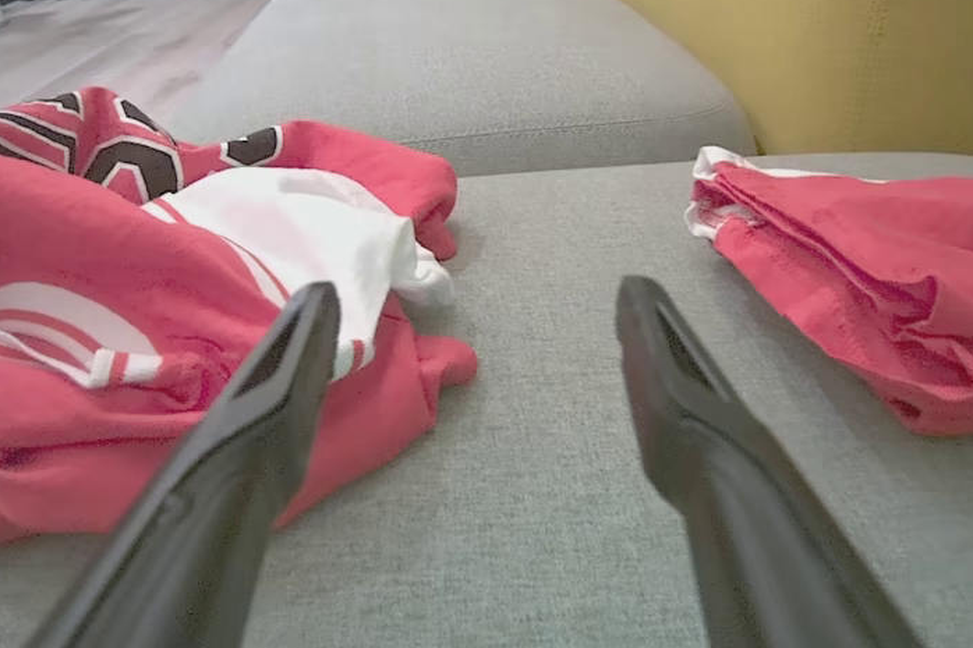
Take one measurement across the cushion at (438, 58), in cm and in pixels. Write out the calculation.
Actual span: about 50.5 cm
Edges: (219, 63), (686, 53)
Span in the image = sqrt((686 - 219)^2 + (63 - 53)^2) = 467 px
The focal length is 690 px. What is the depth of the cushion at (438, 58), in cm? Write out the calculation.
Depth = focal length * actual span / span in the image = 690 * 50.5 / 467 = 74.6 cm
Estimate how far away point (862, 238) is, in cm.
22.2
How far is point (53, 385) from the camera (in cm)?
18.1
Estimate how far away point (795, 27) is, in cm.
58.0
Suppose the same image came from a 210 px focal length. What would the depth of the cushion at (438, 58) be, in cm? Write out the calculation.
Depth = focal length * actual span / span in the image = 210 * 50.5 / 467 = 22.7 cm
